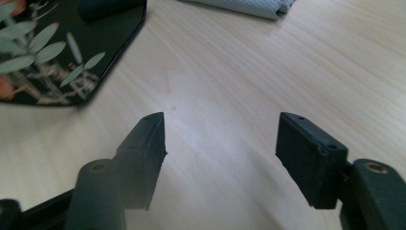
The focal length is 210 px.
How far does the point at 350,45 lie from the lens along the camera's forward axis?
0.575ft

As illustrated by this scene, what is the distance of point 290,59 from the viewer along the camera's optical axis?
0.166 meters

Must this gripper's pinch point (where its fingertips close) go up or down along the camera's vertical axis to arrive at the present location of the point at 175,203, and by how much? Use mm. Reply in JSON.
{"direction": "down", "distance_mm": 40}

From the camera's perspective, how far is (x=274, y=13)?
7.37 inches

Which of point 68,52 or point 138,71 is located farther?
point 138,71

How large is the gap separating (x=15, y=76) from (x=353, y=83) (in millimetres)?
215

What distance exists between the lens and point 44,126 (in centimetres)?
13.9

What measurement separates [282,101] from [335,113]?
36 mm

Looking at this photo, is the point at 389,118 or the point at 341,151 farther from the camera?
the point at 389,118

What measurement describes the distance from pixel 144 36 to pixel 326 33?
0.532 feet

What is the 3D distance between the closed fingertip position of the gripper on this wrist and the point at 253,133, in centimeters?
3.2

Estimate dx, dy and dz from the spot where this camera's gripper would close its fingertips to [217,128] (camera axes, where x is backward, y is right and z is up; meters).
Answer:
(-0.023, 0.001, -0.001)

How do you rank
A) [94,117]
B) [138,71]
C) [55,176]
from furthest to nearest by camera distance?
[138,71]
[94,117]
[55,176]

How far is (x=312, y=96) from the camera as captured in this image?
149mm

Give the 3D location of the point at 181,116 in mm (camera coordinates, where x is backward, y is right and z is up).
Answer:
(-141, -14, -1)

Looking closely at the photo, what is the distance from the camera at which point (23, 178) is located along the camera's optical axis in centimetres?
12.1

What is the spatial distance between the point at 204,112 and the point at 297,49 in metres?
0.099

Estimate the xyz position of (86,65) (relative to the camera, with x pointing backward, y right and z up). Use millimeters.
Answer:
(-140, -78, 34)

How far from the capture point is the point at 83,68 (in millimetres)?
139

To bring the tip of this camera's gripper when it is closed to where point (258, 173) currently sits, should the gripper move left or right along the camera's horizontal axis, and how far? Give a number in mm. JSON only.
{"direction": "right", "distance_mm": 24}

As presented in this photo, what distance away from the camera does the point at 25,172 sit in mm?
123

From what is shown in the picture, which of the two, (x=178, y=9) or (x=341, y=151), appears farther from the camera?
(x=178, y=9)

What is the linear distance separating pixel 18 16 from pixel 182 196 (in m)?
0.129

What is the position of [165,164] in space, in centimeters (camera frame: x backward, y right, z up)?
(-12.4, -2.2, -2.9)

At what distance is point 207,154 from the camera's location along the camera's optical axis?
0.416 ft

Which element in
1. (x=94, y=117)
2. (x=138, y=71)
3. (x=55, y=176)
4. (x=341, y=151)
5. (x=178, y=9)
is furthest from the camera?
(x=178, y=9)

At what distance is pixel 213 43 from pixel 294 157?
125mm
